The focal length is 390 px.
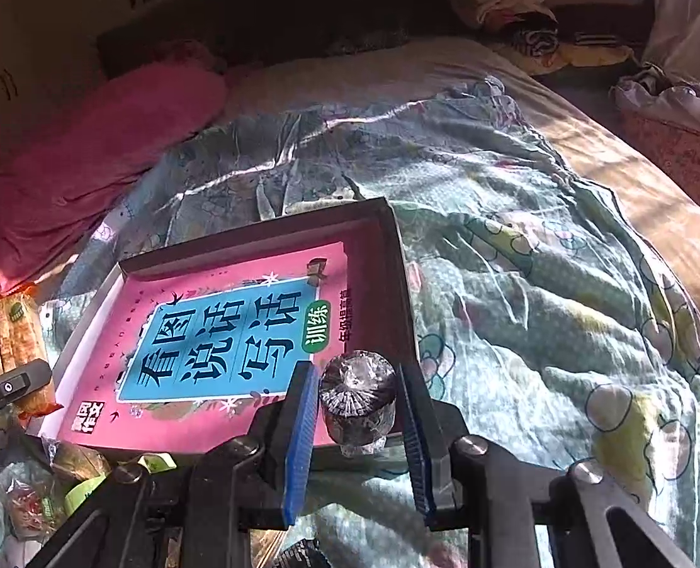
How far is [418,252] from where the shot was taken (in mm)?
323

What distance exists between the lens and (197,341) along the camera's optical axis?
0.960ft

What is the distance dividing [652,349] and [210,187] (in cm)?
56.1

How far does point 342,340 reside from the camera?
25.9 cm

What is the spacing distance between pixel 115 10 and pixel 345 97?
2159 mm

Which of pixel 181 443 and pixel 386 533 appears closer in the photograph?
pixel 386 533

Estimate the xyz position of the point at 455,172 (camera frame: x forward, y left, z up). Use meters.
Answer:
(0.427, -0.123, 0.130)

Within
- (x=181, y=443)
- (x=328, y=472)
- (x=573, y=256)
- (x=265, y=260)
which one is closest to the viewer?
(x=328, y=472)

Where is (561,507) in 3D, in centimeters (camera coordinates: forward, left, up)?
(6.1, -4.3, -4.7)

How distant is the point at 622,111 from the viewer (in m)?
1.018

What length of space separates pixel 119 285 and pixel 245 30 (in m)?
1.937

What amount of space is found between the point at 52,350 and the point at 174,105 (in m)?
0.744

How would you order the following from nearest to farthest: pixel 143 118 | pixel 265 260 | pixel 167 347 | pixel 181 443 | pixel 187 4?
1. pixel 181 443
2. pixel 167 347
3. pixel 265 260
4. pixel 143 118
5. pixel 187 4

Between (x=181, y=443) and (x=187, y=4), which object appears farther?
(x=187, y=4)

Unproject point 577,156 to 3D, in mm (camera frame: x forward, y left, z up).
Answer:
(390, -274, 152)

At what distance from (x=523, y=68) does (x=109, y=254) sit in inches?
56.44

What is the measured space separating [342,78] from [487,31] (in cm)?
76.1

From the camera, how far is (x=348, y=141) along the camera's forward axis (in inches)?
21.34

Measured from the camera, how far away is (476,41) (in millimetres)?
1328

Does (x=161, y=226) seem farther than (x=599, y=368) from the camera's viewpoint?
Yes

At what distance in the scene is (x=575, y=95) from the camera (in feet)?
3.877

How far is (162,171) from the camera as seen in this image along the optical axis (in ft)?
2.081

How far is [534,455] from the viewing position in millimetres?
173
